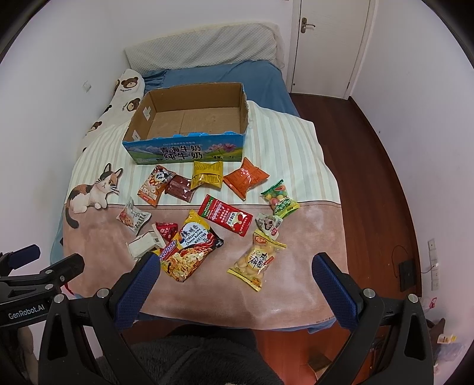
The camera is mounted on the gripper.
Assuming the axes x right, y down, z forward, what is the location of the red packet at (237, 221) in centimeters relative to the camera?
[0.5, 5.4, 47.4]

